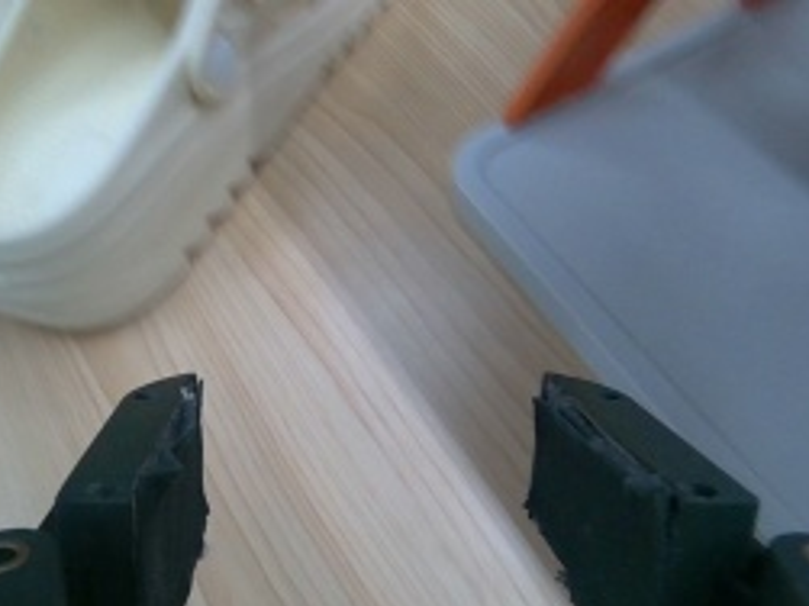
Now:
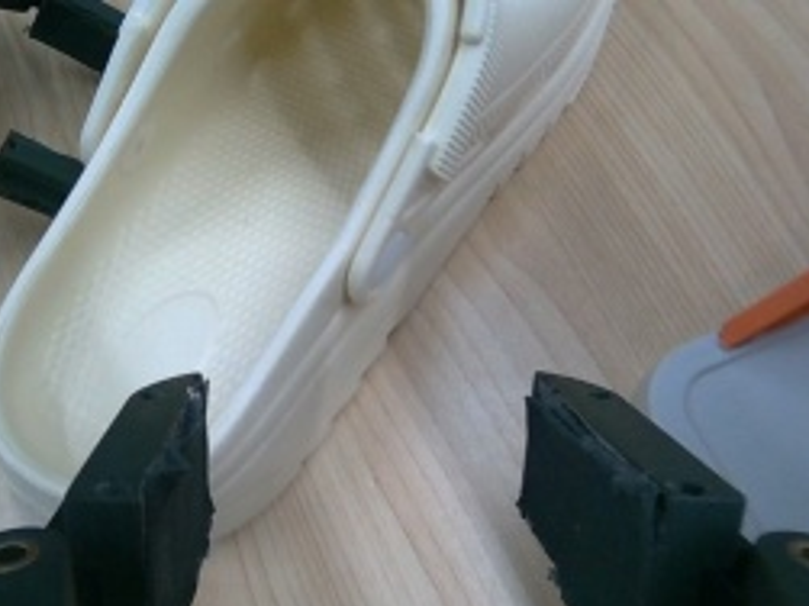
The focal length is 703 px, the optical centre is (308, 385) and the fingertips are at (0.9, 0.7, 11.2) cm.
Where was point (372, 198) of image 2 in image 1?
[197, 8]
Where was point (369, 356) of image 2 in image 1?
[232, 171]
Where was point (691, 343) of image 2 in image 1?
[485, 135]
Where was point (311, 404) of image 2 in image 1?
[175, 196]
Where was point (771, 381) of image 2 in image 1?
[556, 153]
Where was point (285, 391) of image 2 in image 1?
[143, 170]
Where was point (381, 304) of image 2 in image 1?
[233, 121]
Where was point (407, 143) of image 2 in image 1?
out of view
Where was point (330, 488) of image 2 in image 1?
[218, 287]
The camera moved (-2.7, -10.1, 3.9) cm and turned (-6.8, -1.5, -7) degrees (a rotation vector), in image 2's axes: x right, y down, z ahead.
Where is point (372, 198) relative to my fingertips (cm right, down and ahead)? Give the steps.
In image 1: (197, 8)
Lens distortion: small
Without the rotation = (197, 8) rotated by (6.8, 1.5, 7) degrees = (263, -117)
Parallax in y = -117 - 198 = -315 px
Pixels from centre = -117 - 385 = -502 px
Depth = (focal length · move down - pixels from centre · move ahead) / parallax = (703 · (-10.1) - (-502) · 3.9) / (-315) = (-7100.3 - (-1957.8)) / (-315) = -5142.5 / (-315) = 16.3 cm
Right of the camera = (x - centre x) · depth / focal length = (372 - 308) · 16.3 / 703 = 1.5 cm
Down from the camera = (y - centre y) · depth / focal length = (198 - 385) · 16.3 / 703 = -4.3 cm
Offset = (right, down, depth) - fingertips = (1.5, -4.3, 16.3) - (0.9, 0.7, 11.2) = (0.6, -5.0, 5.1) cm
Would the fingertips close on that exact spot? no
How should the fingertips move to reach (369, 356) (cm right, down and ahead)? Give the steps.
In image 1: (232, 171)
Lens distortion: small
Without the rotation = (232, 171) rotated by (6.8, 1.5, 7) degrees = (281, 70)
Parallax in y = 70 - 356 = -286 px
Pixels from centre = 70 - 385 = -315 px
Depth = (focal length · move down - pixels from centre · move ahead) / parallax = (703 · (-10.1) - (-315) · 3.9) / (-286) = (-7100.3 - (-1228.5)) / (-286) = -5871.8 / (-286) = 20.5 cm
Right of the camera = (x - centre x) · depth / focal length = (369 - 308) · 20.5 / 703 = 1.8 cm
Down from the camera = (y - centre y) · depth / focal length = (356 - 385) · 20.5 / 703 = -0.8 cm
Offset = (right, down, depth) - fingertips = (1.8, -0.8, 20.5) - (0.9, 0.7, 11.2) = (0.9, -1.5, 9.3) cm
Would the fingertips close on that exact spot? no
